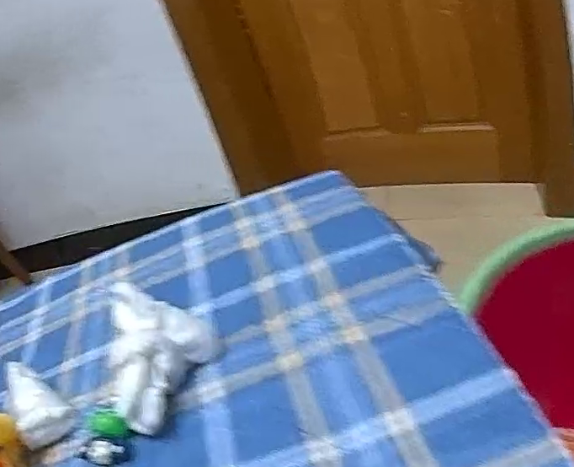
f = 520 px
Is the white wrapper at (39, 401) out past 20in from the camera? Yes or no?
No
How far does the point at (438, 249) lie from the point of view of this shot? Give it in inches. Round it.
52
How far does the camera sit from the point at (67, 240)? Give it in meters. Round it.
1.86
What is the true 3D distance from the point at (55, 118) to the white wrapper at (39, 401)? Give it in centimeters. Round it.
151
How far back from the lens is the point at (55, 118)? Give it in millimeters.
1566
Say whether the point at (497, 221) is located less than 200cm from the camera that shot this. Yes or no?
Yes
